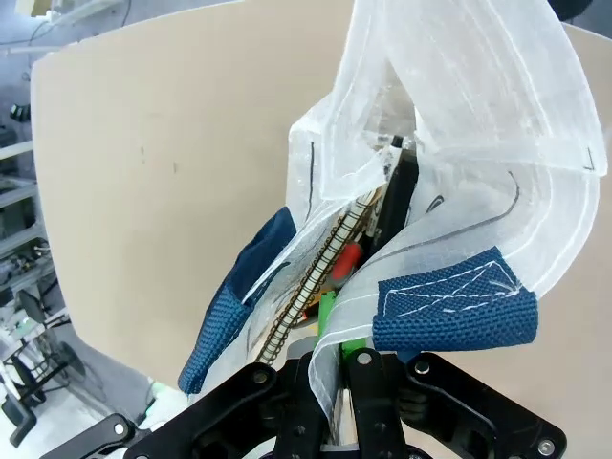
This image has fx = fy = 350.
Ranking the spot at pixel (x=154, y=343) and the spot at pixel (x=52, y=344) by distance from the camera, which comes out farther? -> spot at pixel (x=52, y=344)
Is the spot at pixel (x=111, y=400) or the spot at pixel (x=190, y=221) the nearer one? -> spot at pixel (x=190, y=221)
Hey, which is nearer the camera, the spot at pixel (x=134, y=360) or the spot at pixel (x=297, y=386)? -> spot at pixel (x=297, y=386)
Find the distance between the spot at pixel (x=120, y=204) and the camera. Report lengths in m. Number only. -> 0.441
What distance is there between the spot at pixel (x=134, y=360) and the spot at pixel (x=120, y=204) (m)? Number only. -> 0.324
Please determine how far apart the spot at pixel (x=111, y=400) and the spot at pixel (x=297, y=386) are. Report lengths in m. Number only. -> 3.395
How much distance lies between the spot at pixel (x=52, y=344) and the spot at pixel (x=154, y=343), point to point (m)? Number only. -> 3.254
